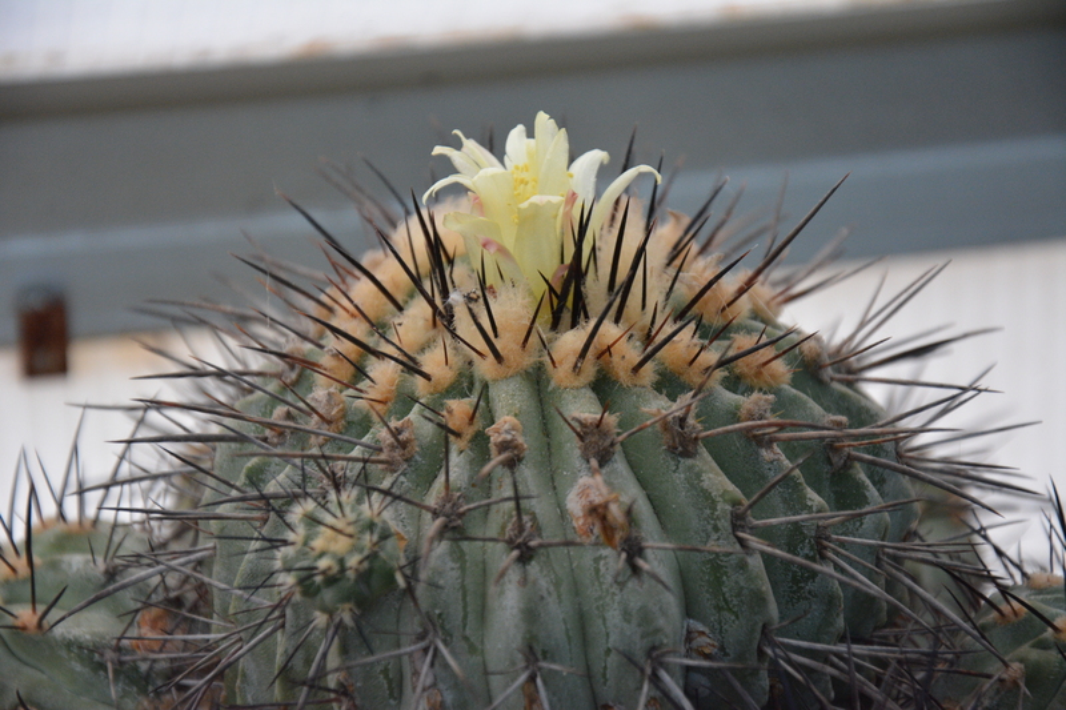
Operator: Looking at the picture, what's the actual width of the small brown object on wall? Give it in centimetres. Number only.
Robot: 1.7
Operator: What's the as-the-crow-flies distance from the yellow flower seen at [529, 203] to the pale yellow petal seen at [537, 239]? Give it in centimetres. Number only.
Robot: 0.8
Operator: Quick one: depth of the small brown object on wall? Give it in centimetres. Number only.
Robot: 52.7
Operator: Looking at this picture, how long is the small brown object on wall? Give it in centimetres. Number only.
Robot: 3.2
